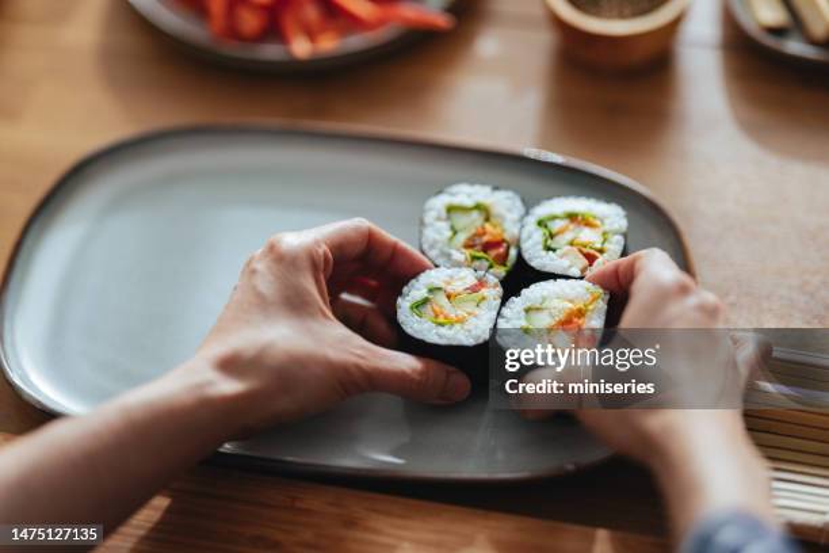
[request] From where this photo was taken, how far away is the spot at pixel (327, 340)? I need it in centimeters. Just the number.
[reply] 56
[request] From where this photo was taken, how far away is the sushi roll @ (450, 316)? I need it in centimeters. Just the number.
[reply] 61
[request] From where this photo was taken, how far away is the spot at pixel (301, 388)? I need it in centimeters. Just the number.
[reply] 56
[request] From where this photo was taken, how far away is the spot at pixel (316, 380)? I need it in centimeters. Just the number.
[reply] 56
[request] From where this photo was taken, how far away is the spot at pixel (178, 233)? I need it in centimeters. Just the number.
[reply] 69
